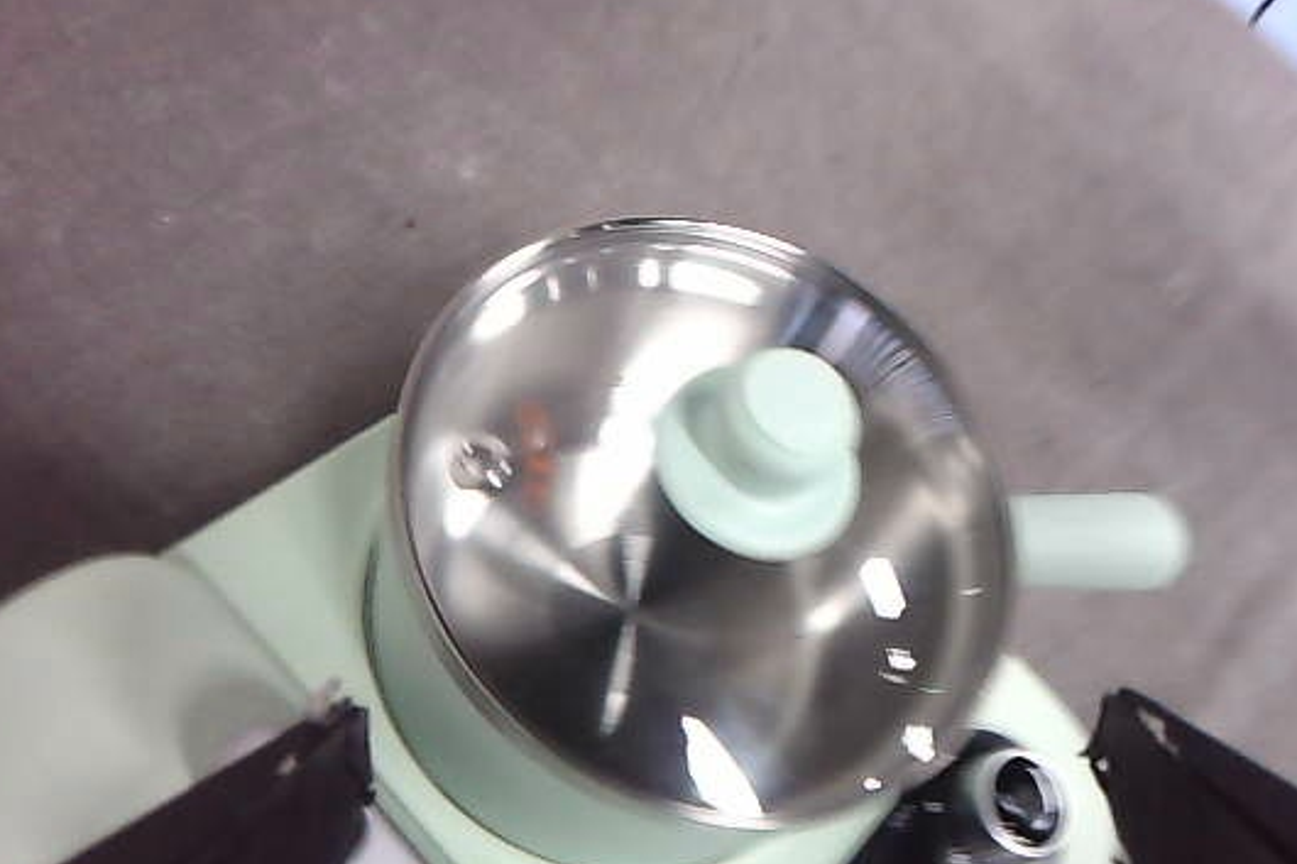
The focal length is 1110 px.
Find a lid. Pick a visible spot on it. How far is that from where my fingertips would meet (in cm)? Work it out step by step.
Where the fingertips would meet: at (744, 730), depth ≈ 12.3 cm
Lid: at (708, 561), depth ≈ 25.2 cm
Ahead = object depth − fingertip depth = 25.2 − 12.3 = 12.9 cm
Right of the fingertips ≈ -0.7 cm
Down from the fingertips ≈ -0.7 cm
Distance = √(ahead² + right² + down²) = √(12.9² + (-0.7)² + (-0.7)²) = 12.9 cm
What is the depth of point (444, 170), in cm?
46.7
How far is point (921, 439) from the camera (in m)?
0.294
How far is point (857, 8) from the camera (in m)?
0.617
